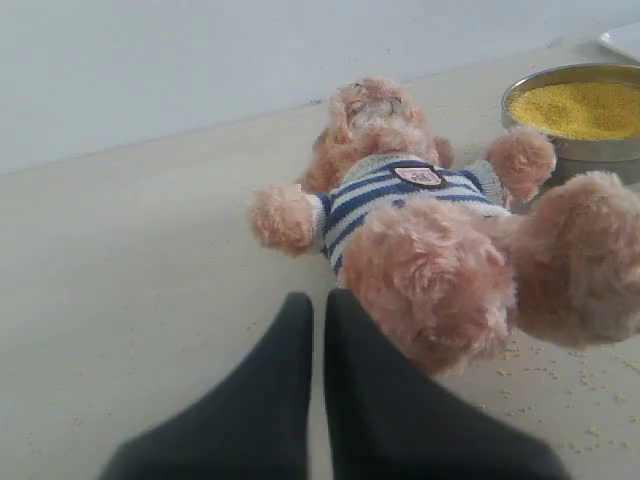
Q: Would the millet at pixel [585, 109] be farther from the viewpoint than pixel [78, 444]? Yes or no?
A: yes
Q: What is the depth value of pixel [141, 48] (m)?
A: It's 0.587m away.
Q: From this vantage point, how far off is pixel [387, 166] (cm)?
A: It's 32.9cm away.
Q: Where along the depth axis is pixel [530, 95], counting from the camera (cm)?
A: Maybe 44.9cm.
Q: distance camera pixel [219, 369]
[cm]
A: Estimated at 33.6cm.
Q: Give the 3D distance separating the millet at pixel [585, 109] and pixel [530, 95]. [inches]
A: 1.8in or so.
